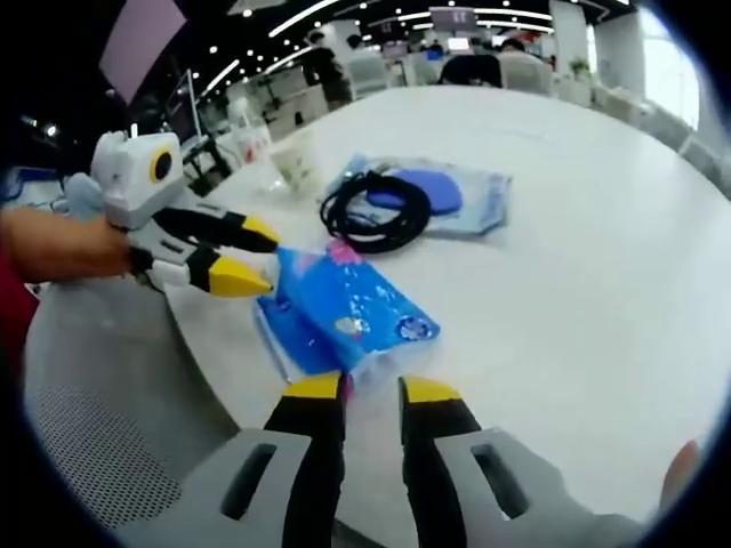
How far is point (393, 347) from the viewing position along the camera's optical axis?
5.72 inches

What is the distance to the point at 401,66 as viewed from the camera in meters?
2.549

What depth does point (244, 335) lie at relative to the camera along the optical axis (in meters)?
0.196

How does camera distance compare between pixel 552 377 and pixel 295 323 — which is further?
pixel 295 323

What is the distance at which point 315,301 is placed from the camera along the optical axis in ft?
0.572

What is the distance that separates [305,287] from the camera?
18.4 cm

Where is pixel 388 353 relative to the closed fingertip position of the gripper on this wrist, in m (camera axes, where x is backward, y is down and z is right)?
(-0.030, 0.001, 0.001)

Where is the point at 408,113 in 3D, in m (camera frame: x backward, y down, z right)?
(-0.535, -0.410, 0.099)

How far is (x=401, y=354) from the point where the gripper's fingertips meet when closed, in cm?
2.9

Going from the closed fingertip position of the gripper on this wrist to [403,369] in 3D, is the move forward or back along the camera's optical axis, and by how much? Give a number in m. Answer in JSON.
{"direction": "forward", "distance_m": 0.020}

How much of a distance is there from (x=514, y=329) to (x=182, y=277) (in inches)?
9.52

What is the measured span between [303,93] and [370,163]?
472.1 cm

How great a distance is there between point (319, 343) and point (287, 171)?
24.6cm

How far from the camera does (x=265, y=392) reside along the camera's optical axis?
155 millimetres

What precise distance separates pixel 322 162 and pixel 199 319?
0.338 metres

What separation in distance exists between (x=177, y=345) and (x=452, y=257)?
0.311 meters

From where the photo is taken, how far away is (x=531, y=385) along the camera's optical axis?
0.115 m

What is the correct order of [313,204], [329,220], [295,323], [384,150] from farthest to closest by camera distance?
[384,150], [313,204], [329,220], [295,323]

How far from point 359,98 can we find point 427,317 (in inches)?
120.04

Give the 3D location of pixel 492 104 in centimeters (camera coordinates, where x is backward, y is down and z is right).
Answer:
(-51.5, -48.0, 35.5)

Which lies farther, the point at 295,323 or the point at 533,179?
the point at 533,179

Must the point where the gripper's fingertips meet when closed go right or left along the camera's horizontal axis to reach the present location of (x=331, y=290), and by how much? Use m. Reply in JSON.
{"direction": "left", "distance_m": 0.040}

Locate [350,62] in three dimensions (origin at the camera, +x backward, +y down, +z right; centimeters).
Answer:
(-202.0, -239.4, -23.5)

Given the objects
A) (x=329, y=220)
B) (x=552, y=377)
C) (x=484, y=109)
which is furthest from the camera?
(x=484, y=109)

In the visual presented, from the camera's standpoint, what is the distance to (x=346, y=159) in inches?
15.58

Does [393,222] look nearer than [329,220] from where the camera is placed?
Yes

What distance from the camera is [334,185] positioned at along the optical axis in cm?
29.2
